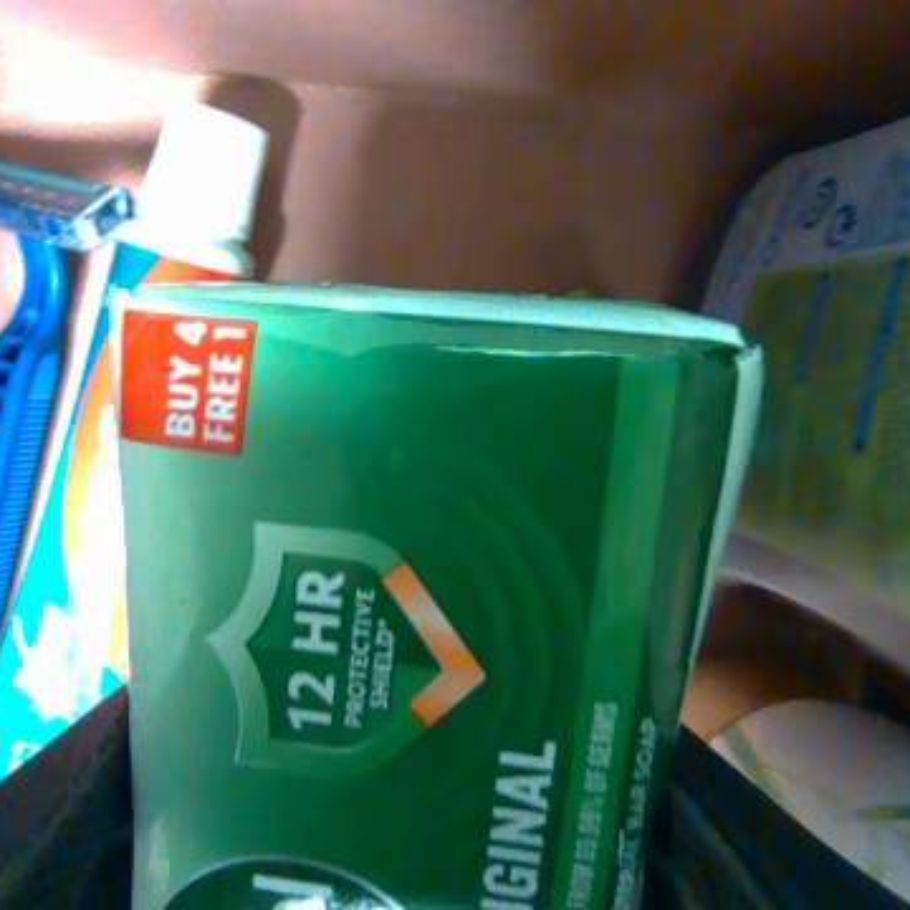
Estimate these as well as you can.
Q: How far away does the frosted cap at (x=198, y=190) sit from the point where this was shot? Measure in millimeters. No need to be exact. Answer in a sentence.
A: Measured from the camera, the frosted cap at (x=198, y=190) is 126 millimetres away.
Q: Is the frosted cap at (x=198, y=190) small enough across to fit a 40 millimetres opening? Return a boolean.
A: True
